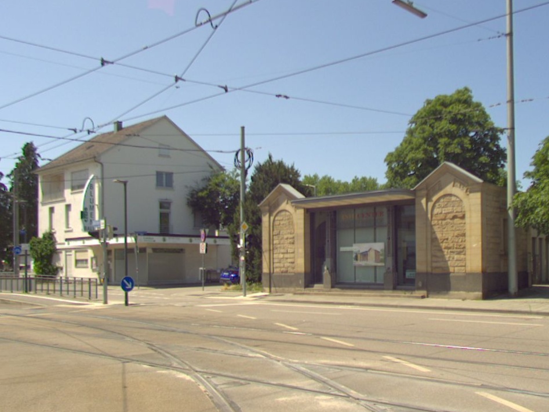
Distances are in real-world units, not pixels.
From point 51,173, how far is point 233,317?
42348mm

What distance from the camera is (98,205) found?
4723 cm

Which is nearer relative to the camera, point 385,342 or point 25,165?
point 385,342

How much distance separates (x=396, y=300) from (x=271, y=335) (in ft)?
36.5

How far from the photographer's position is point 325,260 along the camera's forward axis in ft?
89.3

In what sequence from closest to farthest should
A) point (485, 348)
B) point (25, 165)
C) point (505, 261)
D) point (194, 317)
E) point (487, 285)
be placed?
point (485, 348), point (194, 317), point (487, 285), point (505, 261), point (25, 165)

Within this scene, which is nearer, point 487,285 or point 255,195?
point 487,285

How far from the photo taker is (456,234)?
74.5 ft

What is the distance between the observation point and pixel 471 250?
72.6 ft

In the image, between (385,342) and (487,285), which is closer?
(385,342)

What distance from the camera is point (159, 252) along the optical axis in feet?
142

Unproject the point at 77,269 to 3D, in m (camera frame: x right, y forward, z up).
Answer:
(-16.49, 49.24, -5.23)

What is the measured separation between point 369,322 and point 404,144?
31119mm

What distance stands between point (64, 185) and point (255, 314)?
39.6m

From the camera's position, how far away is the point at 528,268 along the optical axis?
24.9 meters

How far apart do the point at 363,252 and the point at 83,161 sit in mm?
30250

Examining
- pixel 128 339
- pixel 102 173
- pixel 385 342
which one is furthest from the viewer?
pixel 102 173

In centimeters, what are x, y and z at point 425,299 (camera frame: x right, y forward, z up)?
(577, 2158, -345)

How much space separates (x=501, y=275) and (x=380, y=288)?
5.09m

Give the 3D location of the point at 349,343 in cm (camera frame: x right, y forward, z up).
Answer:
(132, 991, -234)

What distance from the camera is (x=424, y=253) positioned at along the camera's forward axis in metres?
23.5

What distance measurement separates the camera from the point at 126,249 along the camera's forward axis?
47.9m

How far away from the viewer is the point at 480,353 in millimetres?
8478
